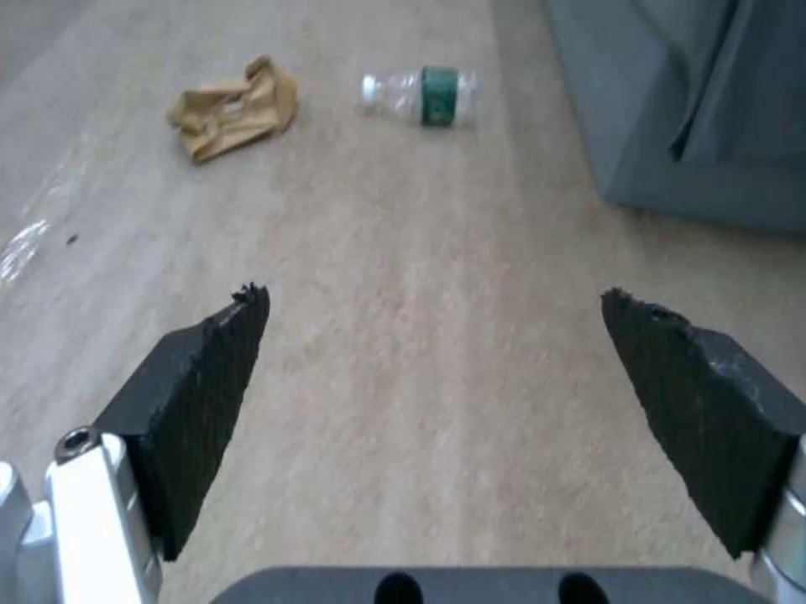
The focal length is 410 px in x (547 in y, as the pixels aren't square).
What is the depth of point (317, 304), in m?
0.446
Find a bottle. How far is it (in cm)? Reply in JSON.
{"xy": [425, 91], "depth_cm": 60.4}
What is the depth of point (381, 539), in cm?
33.2
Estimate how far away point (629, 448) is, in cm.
39.0
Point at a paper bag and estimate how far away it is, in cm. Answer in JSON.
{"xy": [234, 109], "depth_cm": 55.3}
